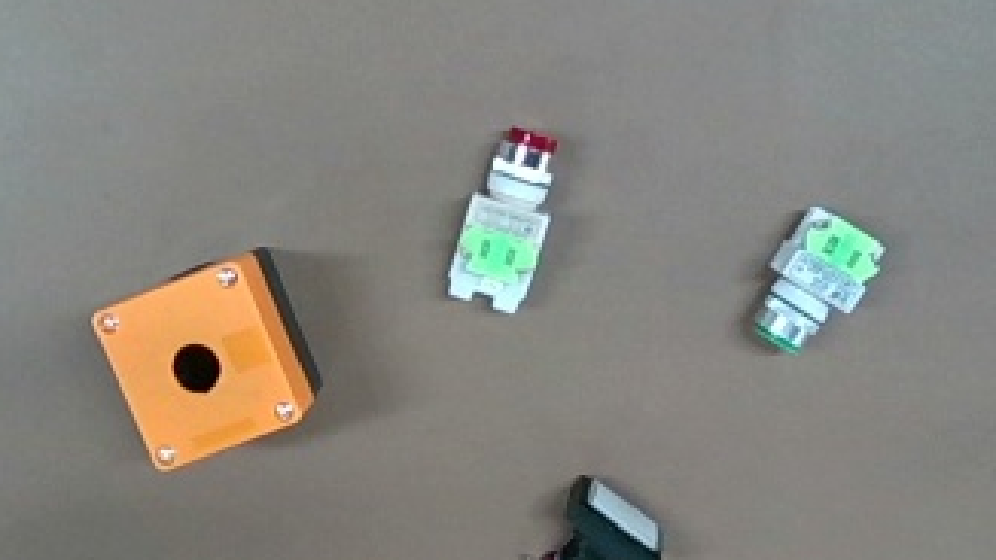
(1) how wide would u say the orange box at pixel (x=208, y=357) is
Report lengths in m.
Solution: 0.081 m
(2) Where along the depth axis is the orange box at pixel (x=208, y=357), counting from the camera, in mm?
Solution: 521 mm
